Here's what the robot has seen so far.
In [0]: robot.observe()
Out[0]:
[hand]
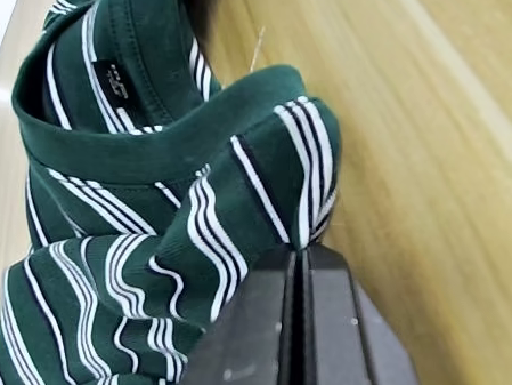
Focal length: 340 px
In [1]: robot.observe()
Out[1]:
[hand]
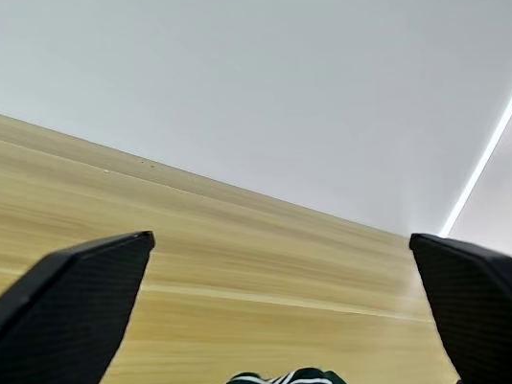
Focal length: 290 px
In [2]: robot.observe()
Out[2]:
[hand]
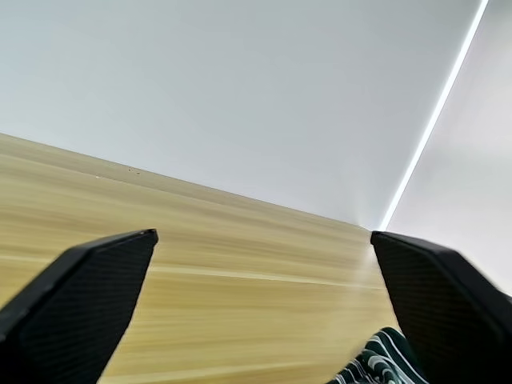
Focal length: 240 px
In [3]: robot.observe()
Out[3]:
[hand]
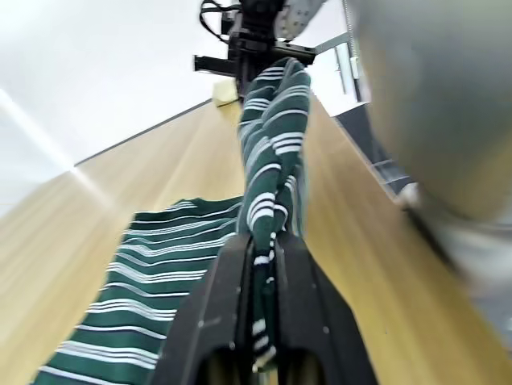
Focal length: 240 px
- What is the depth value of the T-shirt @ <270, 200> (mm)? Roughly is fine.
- 92 mm
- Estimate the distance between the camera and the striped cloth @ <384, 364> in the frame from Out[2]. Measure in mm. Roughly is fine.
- 211 mm
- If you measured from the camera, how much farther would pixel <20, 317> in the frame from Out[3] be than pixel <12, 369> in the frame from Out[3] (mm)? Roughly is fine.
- 63 mm
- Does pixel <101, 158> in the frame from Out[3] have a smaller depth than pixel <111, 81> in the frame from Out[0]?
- No
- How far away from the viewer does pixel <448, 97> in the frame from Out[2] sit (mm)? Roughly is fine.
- 828 mm
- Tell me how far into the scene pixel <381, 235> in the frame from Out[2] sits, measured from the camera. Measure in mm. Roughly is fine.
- 83 mm
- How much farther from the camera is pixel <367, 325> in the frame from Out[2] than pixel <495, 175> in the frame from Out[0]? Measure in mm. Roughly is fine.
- 216 mm
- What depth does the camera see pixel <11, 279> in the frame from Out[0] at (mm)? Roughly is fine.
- 172 mm
